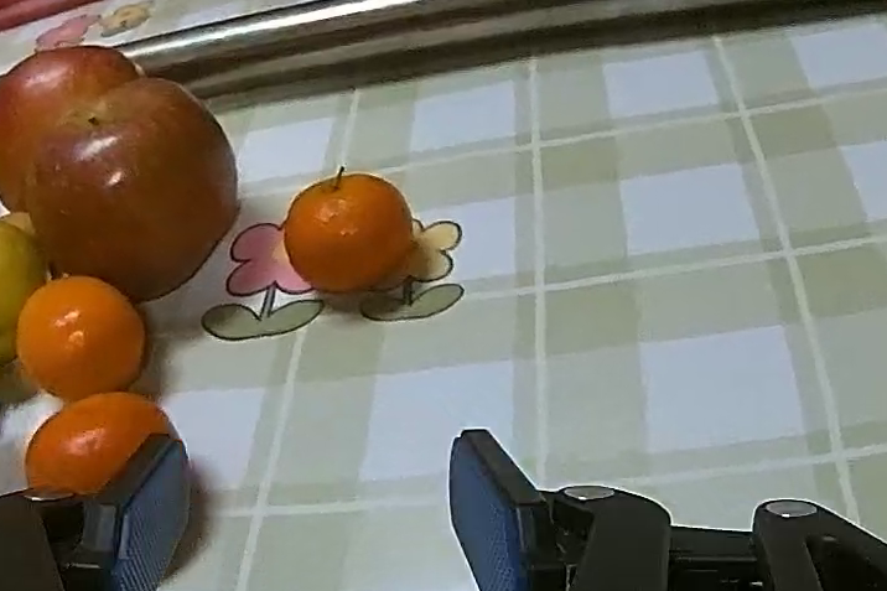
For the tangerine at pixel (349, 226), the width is thirty-six millimetres.
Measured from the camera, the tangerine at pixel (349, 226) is two hundred forty-four millimetres away.
